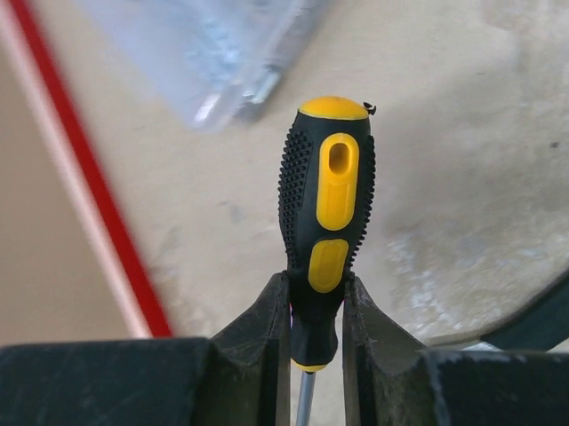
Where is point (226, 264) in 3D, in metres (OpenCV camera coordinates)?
(-0.038, 0.034, 0.259)

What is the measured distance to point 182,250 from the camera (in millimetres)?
278

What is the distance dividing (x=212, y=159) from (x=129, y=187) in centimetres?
8.4

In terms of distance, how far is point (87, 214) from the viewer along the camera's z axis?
0.968 feet

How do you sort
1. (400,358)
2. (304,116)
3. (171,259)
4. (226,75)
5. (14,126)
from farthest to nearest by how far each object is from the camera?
(14,126)
(171,259)
(226,75)
(304,116)
(400,358)

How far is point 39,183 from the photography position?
0.354 metres

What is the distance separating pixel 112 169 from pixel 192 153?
0.268ft

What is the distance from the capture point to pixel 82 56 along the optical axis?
0.957ft

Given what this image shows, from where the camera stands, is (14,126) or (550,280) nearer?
(550,280)

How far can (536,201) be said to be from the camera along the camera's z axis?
156mm

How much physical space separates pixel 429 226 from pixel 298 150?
10.6cm

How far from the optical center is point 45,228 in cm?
36.4

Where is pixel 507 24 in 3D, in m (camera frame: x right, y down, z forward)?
(0.091, -0.078, 0.150)

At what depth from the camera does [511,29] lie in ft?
0.490

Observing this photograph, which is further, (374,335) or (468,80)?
(468,80)

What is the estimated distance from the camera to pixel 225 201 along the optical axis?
0.815ft

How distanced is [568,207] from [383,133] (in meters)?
0.087

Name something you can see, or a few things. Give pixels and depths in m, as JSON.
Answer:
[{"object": "black-and-yellow screwdriver", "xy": [328, 195], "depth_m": 0.103}]
